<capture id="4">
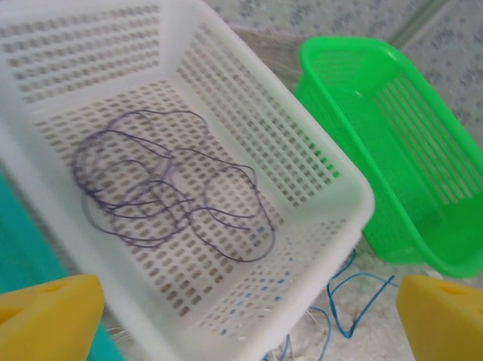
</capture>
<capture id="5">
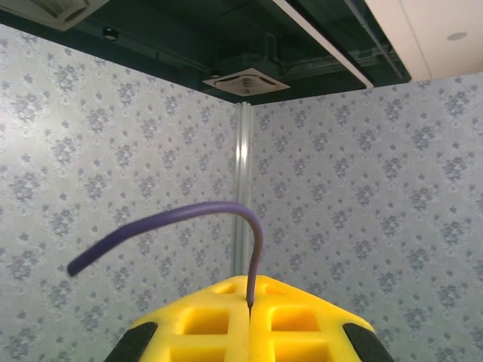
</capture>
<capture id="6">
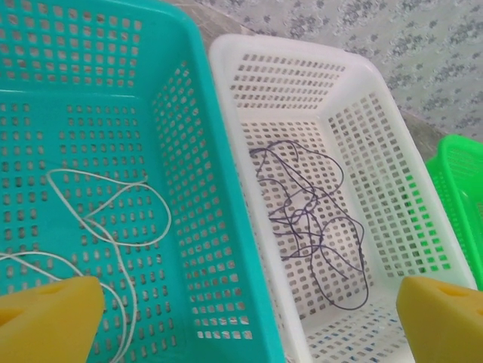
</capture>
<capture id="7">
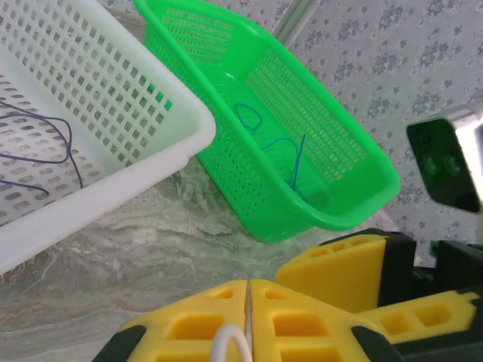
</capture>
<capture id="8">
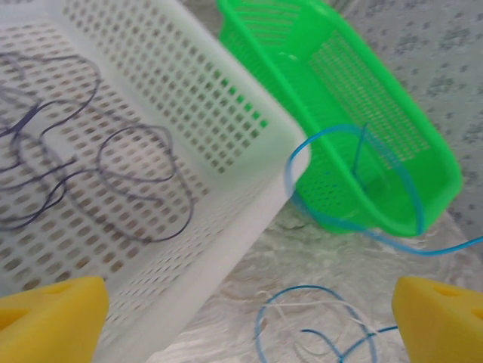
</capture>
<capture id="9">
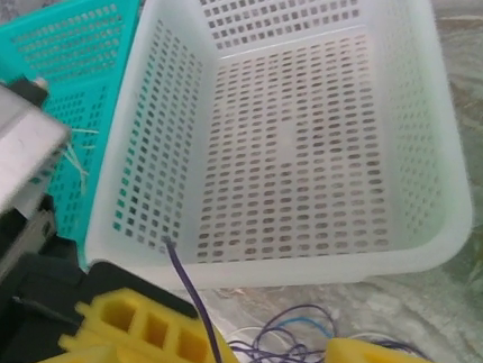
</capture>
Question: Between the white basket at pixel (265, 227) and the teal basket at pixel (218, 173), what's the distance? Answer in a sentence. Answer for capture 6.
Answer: That's roughly 57 millimeters.

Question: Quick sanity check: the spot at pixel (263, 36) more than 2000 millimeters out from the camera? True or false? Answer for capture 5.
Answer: True.

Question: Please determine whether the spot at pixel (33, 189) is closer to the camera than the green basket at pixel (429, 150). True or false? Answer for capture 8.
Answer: True.

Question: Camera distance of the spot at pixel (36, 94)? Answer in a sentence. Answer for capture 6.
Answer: It's about 289 millimeters away.

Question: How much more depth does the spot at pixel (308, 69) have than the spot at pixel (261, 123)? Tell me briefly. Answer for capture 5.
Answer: Just about 2710 millimeters.

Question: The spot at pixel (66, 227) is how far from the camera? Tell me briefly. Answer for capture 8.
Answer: Close to 227 millimeters.

